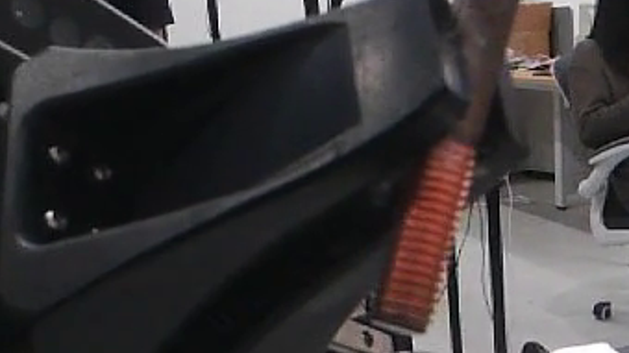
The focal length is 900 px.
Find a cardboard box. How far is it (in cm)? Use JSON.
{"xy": [531, 23], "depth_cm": 507.5}
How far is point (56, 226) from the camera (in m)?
0.146
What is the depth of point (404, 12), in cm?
12.9
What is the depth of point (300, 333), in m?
0.159
